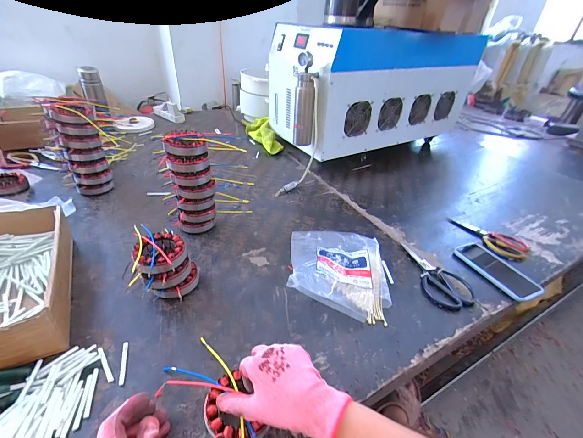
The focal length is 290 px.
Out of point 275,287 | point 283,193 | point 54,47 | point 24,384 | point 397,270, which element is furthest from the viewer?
point 54,47

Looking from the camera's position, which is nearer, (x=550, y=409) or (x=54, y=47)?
(x=550, y=409)

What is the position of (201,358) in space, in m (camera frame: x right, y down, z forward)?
(-0.137, 0.212, 0.441)

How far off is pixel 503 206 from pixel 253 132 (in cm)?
93.0

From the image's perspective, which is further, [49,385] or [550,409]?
[550,409]

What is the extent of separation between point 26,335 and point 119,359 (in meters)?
0.121

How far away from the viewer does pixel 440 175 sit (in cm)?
104.0

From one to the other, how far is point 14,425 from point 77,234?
1.329 feet

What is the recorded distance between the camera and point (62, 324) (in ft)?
1.441

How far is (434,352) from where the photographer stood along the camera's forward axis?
1.554ft

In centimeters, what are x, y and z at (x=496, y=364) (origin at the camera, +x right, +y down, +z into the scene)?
(71.5, 50.7, 101.0)

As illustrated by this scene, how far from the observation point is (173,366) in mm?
429

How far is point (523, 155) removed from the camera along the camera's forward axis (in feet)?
4.944

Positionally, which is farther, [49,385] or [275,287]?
[275,287]

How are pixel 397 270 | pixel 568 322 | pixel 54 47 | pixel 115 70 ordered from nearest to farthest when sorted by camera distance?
pixel 397 270 < pixel 568 322 < pixel 54 47 < pixel 115 70

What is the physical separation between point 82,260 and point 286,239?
430 mm

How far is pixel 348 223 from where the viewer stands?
75.5cm

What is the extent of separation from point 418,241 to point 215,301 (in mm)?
496

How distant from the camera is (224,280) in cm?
58.1

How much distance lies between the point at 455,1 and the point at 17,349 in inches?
51.74

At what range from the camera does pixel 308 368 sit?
13.00 inches

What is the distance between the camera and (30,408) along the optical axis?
0.361m

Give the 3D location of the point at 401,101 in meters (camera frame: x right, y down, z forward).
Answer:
(0.387, -0.415, 1.020)
